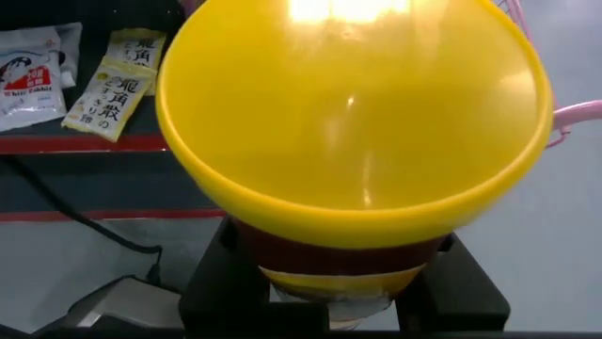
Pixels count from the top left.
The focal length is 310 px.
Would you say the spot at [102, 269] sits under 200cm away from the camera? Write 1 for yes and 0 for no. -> 1
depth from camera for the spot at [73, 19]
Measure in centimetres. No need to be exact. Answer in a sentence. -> The spot at [73, 19] appears at a camera distance of 73cm.
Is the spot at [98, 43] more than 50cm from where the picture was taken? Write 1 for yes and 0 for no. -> 1
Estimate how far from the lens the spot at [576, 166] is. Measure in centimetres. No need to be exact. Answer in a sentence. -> The depth of the spot at [576, 166] is 133cm.
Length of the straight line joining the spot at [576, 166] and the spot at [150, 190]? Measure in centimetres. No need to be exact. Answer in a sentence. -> From the spot at [576, 166] to the spot at [150, 190] it is 173cm.
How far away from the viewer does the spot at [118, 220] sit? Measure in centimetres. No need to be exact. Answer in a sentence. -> Along the camera's viewing axis, the spot at [118, 220] is 108cm out.
